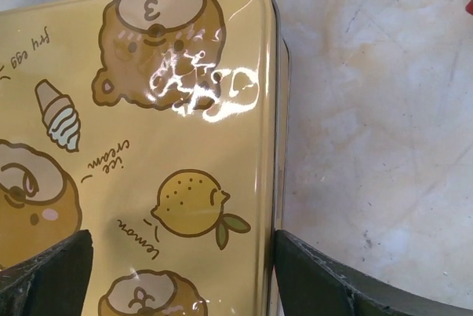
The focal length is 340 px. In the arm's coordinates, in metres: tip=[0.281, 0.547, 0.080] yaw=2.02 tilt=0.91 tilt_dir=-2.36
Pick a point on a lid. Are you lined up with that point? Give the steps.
Lid: at (111, 98)
Spot straight below the gripper: (182, 237)
Offset right in the image ≈ -0.030 m
Offset up in the image ≈ 0.061 m
Image right, in the arm's axes = (cos(yaw), sin(yaw)) = (cos(2.02), sin(2.02)) = (-0.434, 0.901)
Image up, in the arm's axes = (-sin(yaw), cos(yaw)) = (-0.901, -0.434)
Move = offset right × image right + offset up × image up = -0.030 × (-0.434, 0.901) + 0.061 × (-0.901, -0.434) = (-0.042, -0.054) m
Goal = tip + move = (0.281, 0.547) + (-0.042, -0.054) = (0.239, 0.493) m
Distance to move = √((-0.042)² + (-0.054)²) = 0.068 m
Lined up (within 0.02 m)? 0.068 ≥ 0.02, so no
